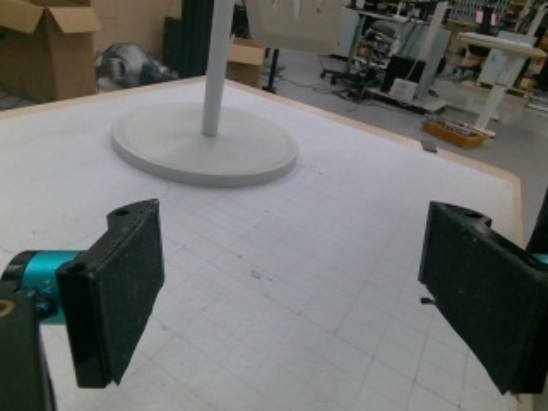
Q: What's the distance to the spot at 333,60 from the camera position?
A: 406.6 cm
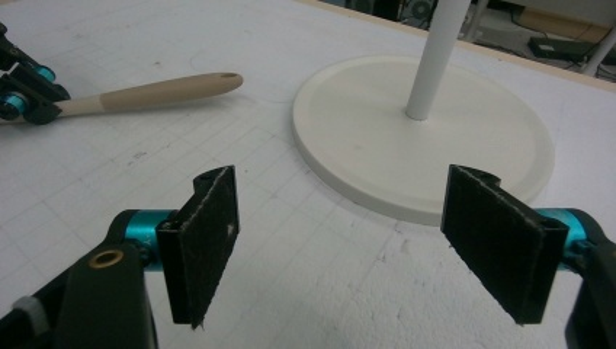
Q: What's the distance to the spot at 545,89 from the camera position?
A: 31.9 cm
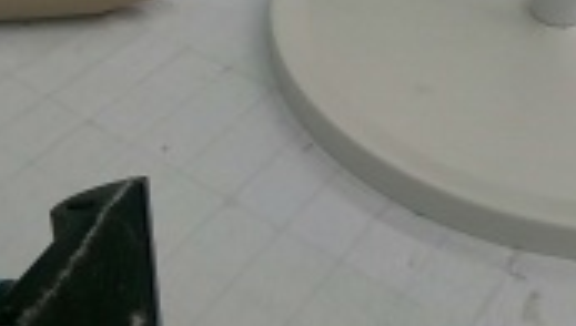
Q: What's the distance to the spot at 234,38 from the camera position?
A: 27.1 cm
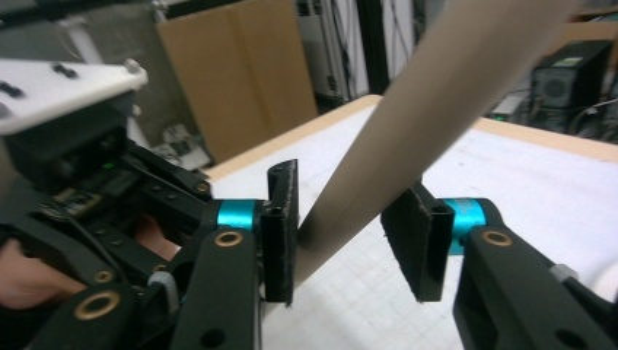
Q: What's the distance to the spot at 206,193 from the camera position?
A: 17.4 cm
